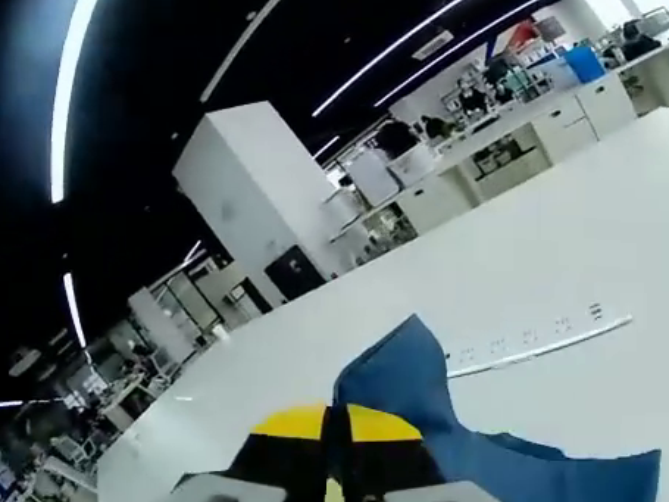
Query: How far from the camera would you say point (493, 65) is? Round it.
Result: Roughly 418 cm from the viewpoint.
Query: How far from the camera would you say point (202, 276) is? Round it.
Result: Roughly 566 cm from the viewpoint.
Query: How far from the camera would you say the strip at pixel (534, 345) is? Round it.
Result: Roughly 28 cm from the viewpoint.
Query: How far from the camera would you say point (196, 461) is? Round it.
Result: Roughly 49 cm from the viewpoint.
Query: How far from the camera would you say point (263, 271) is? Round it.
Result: Roughly 307 cm from the viewpoint.
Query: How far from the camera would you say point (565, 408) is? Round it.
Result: Roughly 18 cm from the viewpoint.
